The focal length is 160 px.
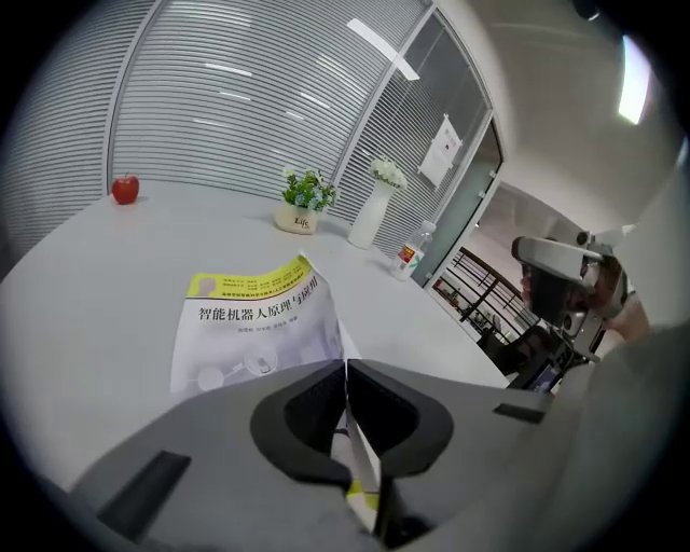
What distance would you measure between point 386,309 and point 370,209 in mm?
372

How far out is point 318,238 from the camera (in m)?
0.492

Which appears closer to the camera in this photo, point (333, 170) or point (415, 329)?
point (415, 329)

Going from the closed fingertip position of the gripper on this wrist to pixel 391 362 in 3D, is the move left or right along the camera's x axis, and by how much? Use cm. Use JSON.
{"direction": "right", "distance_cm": 5.6}

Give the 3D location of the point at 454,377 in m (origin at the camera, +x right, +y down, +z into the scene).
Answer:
(0.186, 0.172, 0.222)

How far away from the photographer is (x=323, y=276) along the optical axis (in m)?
0.322

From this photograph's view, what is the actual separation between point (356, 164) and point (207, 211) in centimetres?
76.7

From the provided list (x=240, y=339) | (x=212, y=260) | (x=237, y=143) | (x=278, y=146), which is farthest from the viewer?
(x=278, y=146)

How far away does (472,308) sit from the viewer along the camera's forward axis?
1992 mm

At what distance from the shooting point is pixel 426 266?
2.291 metres

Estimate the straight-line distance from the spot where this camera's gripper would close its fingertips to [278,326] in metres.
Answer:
0.107

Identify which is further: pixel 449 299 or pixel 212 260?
pixel 449 299

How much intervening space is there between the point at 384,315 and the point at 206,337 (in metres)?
0.270

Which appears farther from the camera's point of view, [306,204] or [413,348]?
[306,204]

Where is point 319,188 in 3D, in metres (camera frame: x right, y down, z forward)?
(-0.071, -0.246, 0.410)

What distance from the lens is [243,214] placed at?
425 mm

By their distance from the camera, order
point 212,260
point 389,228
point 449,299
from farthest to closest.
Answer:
point 449,299 → point 389,228 → point 212,260

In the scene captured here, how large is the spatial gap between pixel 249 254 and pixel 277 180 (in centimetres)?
59.8

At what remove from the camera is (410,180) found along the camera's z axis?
3.353 feet

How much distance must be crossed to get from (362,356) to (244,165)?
83.7 centimetres

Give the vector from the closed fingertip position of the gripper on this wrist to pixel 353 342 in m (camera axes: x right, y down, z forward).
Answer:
(0.002, 0.034, 0.101)

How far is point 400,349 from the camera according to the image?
234 millimetres

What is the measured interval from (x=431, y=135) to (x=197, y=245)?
4.635 feet

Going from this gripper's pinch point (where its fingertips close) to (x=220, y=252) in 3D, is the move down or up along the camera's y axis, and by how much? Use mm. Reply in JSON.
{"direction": "up", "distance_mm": 97}

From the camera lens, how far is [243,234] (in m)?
0.327

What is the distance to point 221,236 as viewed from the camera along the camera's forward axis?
0.284 meters

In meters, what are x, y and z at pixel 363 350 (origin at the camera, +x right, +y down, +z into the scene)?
(0.024, 0.098, 0.205)
